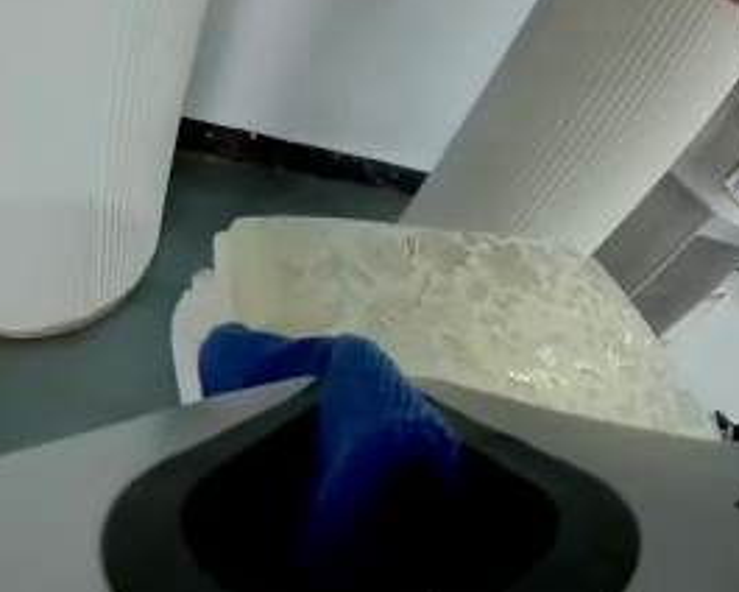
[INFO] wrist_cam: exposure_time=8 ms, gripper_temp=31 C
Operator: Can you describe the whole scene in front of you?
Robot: A blue textured cloth or glove-like item sits at the gripper opening, in front of a cream tablecloth-like surface with a shiny floral pattern and a scalloped edge. Behind it are two white ribbed panels or pillars, a pale wall with a dark skirting strip, and a grey-green floor. Some grey and white shelving is partly visible on the right.
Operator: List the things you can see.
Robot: I can see a blue fabric item, a cream patterned surface, white ribbed panels, a pale wall with a dark skirting strip, a grey-green floor and some shelving.
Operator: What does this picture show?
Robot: It shows a blue textured fabric item at the gripper, over a cream floral-patterned surface with white ribbed furniture parts behind it.
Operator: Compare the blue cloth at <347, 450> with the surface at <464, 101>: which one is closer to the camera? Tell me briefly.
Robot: The blue cloth at <347, 450> is nearer the lens.
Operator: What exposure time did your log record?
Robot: The log recorded an exposure time of 8 ms.
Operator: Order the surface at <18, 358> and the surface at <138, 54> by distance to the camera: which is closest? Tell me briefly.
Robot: the surface at <138, 54>
